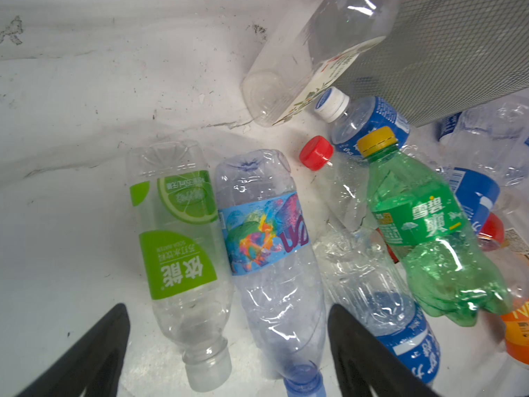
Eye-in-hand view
how wide the lime-green label at (178,264) is? Use millimeters. Reply in plain English.
I'd put it at 40 mm.

Tell me: the lime-green label at (178,264) or the green bottle at (454,278), which is nearer the camera? Reply in plain English.
Closer: the lime-green label

